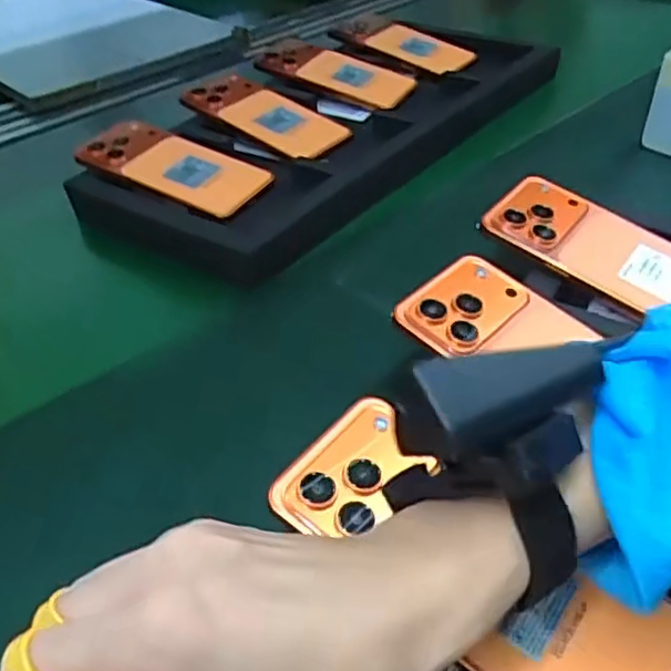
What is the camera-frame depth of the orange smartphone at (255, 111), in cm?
64.7
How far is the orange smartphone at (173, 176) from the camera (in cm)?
57.7
